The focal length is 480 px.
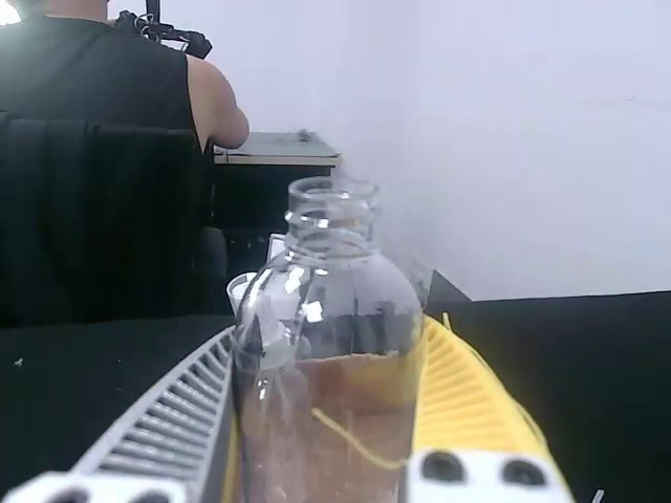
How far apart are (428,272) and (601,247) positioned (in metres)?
0.702

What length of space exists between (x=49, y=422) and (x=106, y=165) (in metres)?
0.271

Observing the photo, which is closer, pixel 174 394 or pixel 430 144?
pixel 174 394

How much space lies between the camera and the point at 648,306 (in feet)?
1.851

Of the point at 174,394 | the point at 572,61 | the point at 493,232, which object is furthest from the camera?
the point at 493,232

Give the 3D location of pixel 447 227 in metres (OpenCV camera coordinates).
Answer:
(0.371, -0.053, 1.410)

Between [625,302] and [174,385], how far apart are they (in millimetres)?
618

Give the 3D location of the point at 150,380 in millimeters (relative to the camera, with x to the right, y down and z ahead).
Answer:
(-131, 104, 367)

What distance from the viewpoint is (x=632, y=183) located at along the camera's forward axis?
795 mm

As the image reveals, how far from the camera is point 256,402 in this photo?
10.3 centimetres

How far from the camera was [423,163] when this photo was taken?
5.072 ft

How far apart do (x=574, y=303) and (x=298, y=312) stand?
0.552 metres

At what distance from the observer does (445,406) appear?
0.321ft

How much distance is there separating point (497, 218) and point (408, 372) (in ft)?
3.760

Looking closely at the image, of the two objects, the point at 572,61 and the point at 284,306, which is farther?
the point at 572,61

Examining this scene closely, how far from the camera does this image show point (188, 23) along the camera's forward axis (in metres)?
1.657

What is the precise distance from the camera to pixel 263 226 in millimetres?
1742

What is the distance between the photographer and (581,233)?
2.975ft

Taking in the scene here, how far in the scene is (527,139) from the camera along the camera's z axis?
1.044 meters

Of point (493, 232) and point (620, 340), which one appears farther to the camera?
point (493, 232)

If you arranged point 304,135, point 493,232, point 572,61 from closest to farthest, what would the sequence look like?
point 572,61, point 493,232, point 304,135

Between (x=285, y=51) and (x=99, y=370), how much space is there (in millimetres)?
1542

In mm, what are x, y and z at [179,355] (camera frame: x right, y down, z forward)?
(-119, 92, 402)
